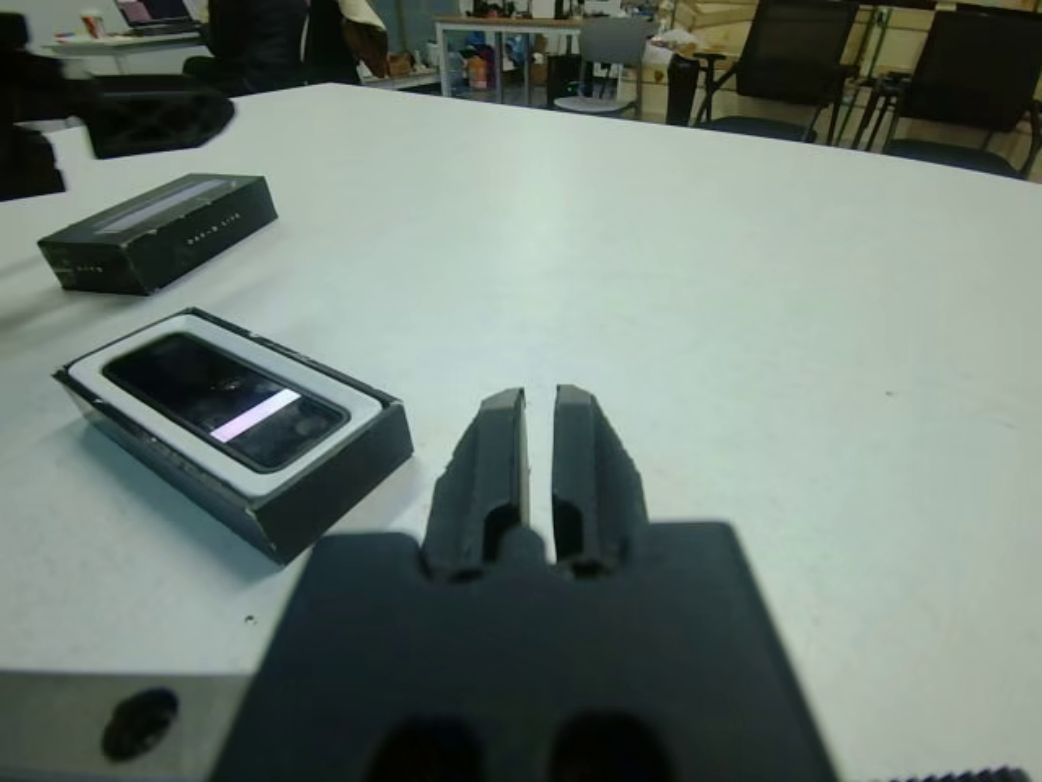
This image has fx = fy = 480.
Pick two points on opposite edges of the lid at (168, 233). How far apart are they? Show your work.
True size ≈ 12.2 cm
Edge pixels: (59, 281), (269, 189)
Size in pixels = sqrt((269 - 59)^2 + (281 - 189)^2) = 229 px
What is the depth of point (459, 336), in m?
0.208
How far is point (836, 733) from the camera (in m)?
0.096
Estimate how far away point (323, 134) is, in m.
0.497
